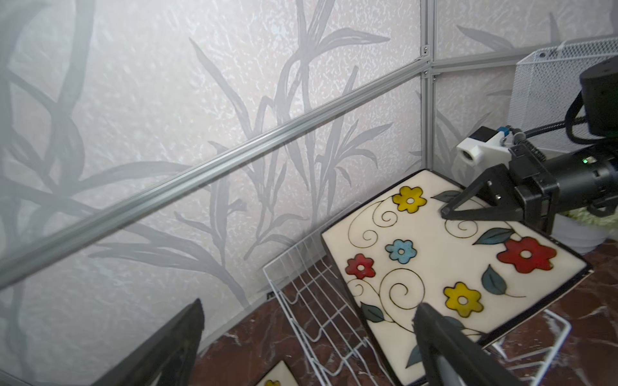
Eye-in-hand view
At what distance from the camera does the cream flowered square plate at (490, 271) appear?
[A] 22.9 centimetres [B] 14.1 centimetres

[A]

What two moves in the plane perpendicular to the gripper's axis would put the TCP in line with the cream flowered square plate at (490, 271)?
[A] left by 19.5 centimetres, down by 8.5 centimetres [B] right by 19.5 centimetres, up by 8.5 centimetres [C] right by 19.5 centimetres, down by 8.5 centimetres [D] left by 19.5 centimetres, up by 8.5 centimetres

[C]

